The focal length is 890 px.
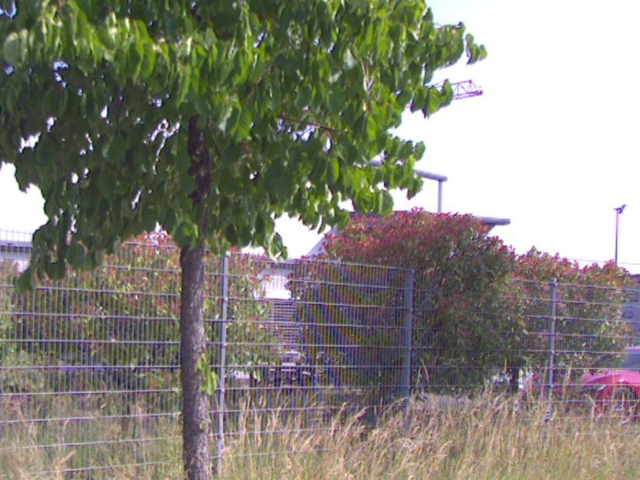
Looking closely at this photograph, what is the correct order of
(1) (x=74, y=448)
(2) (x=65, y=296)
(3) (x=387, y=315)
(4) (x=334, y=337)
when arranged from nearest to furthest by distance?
(1) (x=74, y=448), (2) (x=65, y=296), (3) (x=387, y=315), (4) (x=334, y=337)

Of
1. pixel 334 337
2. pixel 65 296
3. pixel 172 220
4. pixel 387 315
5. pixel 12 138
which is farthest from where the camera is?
pixel 334 337

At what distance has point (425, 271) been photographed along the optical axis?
9981 millimetres

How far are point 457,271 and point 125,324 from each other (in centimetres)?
400

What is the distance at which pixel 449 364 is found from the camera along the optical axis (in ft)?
33.8

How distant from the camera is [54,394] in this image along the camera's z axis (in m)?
8.12

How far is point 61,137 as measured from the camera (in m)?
3.86

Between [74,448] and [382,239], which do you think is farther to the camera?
[382,239]

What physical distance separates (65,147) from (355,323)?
253 inches

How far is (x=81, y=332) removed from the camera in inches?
294

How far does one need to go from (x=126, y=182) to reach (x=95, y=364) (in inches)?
119

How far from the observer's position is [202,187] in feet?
14.0

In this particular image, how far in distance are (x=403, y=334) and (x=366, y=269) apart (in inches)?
31.5

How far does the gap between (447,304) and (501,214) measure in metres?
24.9

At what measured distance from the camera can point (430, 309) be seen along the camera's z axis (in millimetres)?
10034

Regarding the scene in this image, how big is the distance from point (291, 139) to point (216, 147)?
1.56 ft

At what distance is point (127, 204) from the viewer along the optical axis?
3.83m

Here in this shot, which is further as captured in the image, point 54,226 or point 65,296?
point 65,296

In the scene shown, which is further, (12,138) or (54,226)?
(12,138)

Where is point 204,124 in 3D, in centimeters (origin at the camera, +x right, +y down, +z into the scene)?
(-51, -48, 389)

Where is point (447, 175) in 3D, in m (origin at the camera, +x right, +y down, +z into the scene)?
(5.01, -2.45, 38.32)

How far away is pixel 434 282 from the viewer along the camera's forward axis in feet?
33.2

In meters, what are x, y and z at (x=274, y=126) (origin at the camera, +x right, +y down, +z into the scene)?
(-0.20, -0.46, 3.85)
